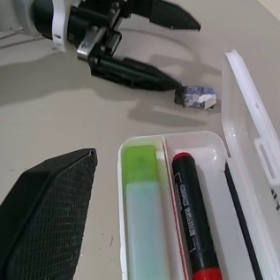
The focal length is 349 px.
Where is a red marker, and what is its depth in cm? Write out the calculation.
Location: (196, 238)
Edge pixels: (187, 245), (212, 239)
Span in pixels = √((212 - 187)² + (245 - 239)²) = 26 px
Physical span ≈ 1.7 cm
Depth = focal length · physical span / span in pixels = 349 · 1.7 / 26 = 22.8 cm
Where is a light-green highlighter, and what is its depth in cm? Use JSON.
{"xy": [144, 222], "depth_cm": 24.1}
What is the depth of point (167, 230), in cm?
24.2
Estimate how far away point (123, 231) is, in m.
0.24
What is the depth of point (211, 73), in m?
0.35
